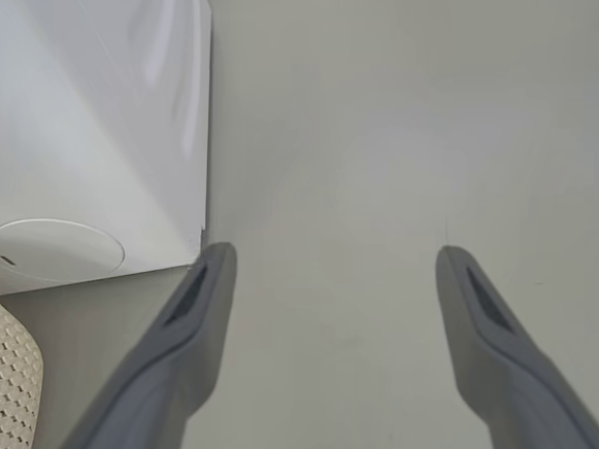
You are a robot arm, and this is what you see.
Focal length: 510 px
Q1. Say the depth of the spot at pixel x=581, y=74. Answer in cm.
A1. 54.5cm.

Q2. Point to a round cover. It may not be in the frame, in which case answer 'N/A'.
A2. x=55, y=248

